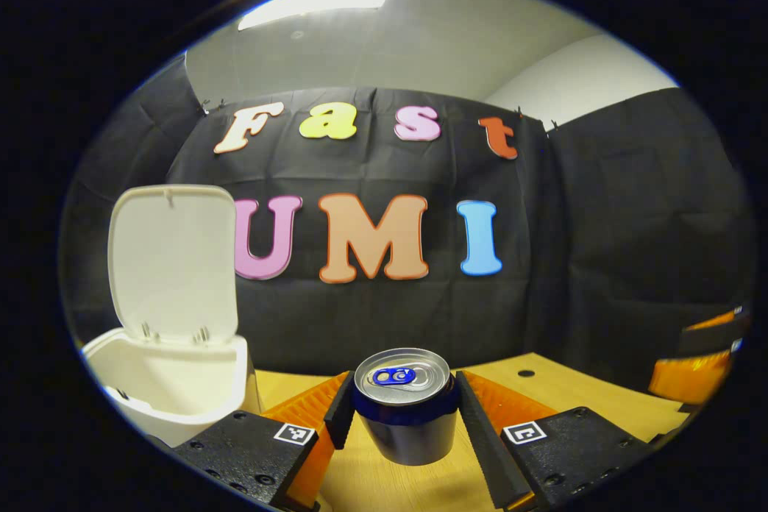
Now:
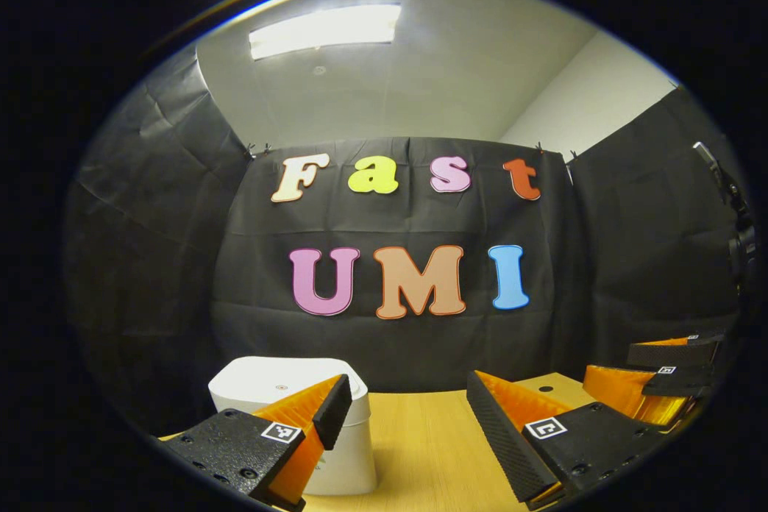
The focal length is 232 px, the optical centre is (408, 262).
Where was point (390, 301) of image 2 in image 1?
[337, 259]
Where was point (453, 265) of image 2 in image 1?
[415, 218]
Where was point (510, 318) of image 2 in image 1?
[479, 287]
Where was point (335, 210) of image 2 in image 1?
[280, 156]
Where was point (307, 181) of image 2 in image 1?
[254, 129]
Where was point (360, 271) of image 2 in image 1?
[301, 223]
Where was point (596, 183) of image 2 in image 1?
[579, 154]
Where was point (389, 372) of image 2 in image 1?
[336, 350]
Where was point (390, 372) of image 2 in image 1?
[337, 350]
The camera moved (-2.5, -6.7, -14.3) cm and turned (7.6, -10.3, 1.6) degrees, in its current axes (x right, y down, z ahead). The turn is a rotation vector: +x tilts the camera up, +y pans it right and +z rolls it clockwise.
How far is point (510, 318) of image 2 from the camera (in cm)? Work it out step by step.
Match in image 1: (479, 287)
Lens distortion: too large to triangulate
Estimated depth ≈ 76.8 cm
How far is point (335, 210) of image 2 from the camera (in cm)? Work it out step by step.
Match in image 1: (280, 156)
Lens distortion: too large to triangulate
Estimated depth ≈ 88.7 cm
